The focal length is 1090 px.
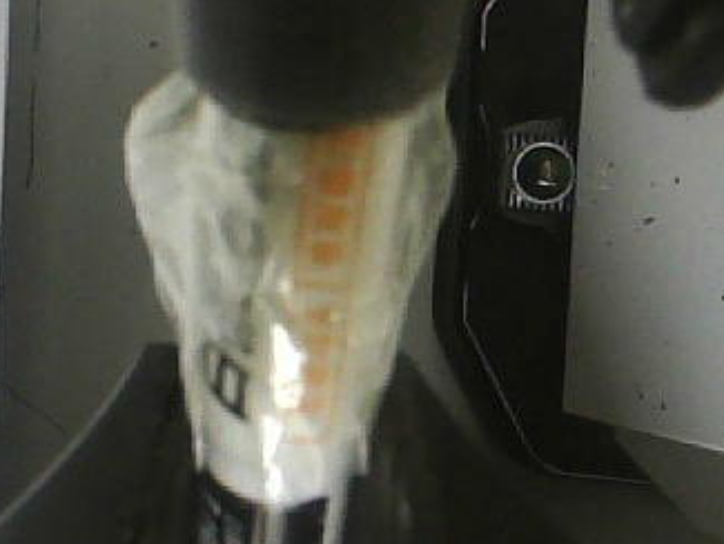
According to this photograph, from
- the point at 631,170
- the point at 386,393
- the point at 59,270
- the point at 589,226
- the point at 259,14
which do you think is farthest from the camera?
the point at 59,270

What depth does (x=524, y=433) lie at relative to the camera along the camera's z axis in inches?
38.66

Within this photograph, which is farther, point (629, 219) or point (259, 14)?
point (629, 219)

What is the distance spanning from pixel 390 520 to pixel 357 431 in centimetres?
1.1

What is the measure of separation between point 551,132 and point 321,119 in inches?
33.80

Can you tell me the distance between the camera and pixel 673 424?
737 mm

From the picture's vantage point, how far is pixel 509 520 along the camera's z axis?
0.09 metres

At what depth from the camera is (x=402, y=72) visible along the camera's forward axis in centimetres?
8.0

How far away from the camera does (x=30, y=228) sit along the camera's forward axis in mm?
1085

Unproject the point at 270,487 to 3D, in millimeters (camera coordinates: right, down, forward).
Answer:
(-9, 20, 105)

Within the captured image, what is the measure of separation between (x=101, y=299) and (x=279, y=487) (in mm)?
1023

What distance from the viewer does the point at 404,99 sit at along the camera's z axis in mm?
82

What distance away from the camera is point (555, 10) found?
929mm

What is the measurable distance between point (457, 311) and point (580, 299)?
0.565 feet

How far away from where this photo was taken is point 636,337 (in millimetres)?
783

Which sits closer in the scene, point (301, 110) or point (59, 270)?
point (301, 110)

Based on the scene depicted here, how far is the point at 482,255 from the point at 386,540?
0.90m

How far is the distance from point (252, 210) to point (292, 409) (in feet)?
0.07

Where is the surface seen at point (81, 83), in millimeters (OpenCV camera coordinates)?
(-282, -188, 1069)

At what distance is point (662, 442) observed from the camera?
30.92 inches

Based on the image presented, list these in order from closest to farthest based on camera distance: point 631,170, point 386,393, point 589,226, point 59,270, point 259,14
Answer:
point 259,14
point 386,393
point 631,170
point 589,226
point 59,270

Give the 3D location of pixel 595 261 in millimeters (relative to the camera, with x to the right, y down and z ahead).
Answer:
(176, -9, 848)
